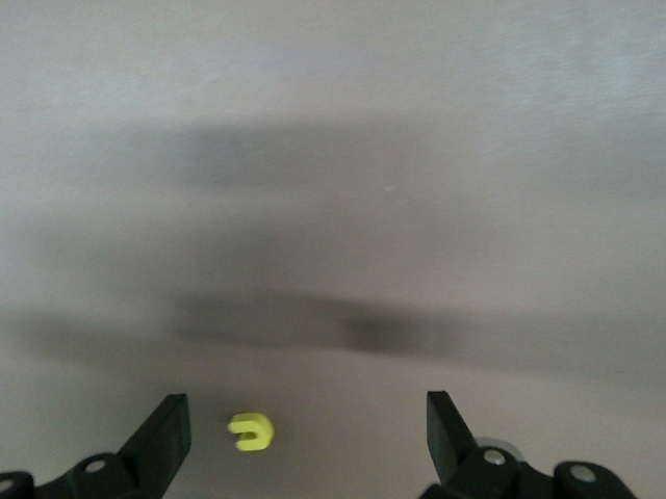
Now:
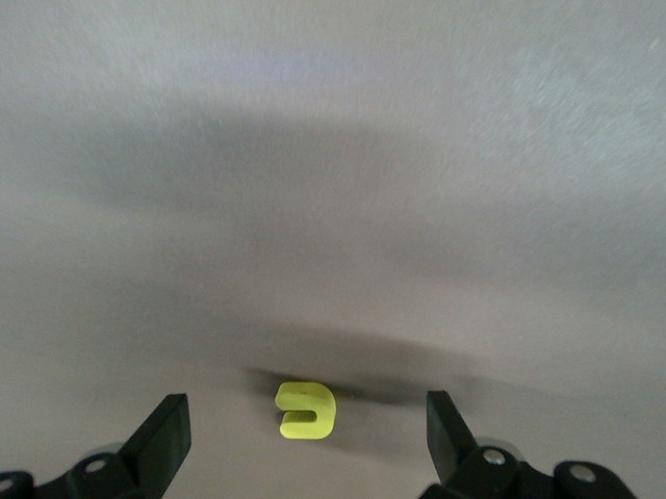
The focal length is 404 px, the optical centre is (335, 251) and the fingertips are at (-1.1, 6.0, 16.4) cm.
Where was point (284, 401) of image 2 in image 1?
[236, 427]
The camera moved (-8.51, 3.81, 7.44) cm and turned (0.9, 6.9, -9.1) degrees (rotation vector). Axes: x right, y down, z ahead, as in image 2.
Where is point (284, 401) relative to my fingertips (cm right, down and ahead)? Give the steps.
Same point in image 1: (236, 427)
Lens distortion: small
With the camera's turn undone = (236, 427) rotated by (-0.9, -6.9, 9.1) degrees = (153, 419)
Shift in x = 153 - 284 = -131 px
Pixels from centre = 153 - 335 = -182 px
Depth = (focal length · move right - pixels from centre · move ahead) / shift = (404 · (-8.51) - (-182) · 7.44) / (-131) = (-3438.04 - (-1354.08)) / (-131) = -2083.96 / (-131) = 15.9 cm
Right of the camera = (x - centre x) · depth / focal length = (284 - 335) · 15.9 / 404 = -2.0 cm
Down from the camera = (y - centre y) · depth / focal length = (401 - 251) · 15.9 / 404 = 5.9 cm
From the fingertips = (right, down, depth) - fingertips = (-2.0, 5.9, 15.9) - (-1.1, 6.0, 16.4) = (-0.9, -0.1, -0.5) cm
Between the fingers? yes
